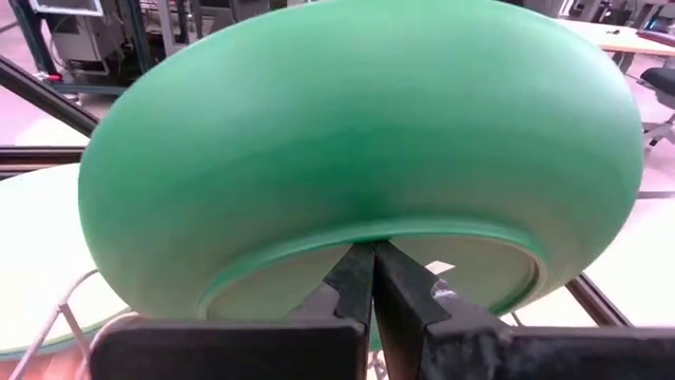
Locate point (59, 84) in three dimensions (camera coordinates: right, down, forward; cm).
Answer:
(-178.7, -67.8, 214.9)

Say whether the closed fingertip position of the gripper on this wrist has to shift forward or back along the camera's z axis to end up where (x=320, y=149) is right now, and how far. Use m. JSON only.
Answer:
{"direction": "back", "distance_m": 0.022}

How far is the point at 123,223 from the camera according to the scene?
0.095 metres

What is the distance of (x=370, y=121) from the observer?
0.086 m

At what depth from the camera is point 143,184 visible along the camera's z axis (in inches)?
3.50

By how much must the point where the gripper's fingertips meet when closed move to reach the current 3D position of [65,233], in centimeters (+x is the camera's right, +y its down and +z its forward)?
(-31.7, 2.9, 26.8)

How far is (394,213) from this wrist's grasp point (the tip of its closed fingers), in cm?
1.7

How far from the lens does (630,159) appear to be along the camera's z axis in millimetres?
109

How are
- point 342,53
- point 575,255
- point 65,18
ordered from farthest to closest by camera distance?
point 65,18
point 575,255
point 342,53

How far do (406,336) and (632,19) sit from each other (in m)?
3.537

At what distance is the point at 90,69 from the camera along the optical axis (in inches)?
92.17

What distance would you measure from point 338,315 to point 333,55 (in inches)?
2.33

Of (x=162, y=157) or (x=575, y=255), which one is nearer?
(x=162, y=157)

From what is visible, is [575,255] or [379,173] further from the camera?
[575,255]

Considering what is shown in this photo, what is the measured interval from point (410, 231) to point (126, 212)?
0.080m

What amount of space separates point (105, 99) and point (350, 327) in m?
2.777

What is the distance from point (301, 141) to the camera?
3.39 inches

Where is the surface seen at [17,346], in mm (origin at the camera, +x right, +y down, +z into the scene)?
(-269, 129, 283)

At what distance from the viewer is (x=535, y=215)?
4.28 inches

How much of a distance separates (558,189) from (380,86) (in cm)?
6.5

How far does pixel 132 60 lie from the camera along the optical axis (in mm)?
2442

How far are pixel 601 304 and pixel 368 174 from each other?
43.3cm

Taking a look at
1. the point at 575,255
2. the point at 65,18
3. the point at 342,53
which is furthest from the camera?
the point at 65,18

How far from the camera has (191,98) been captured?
0.083m

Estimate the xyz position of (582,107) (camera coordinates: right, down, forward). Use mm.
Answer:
(69, -24, 96)

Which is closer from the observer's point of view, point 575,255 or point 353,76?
point 353,76

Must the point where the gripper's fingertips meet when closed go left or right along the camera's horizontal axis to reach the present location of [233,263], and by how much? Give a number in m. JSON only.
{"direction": "left", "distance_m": 0.043}
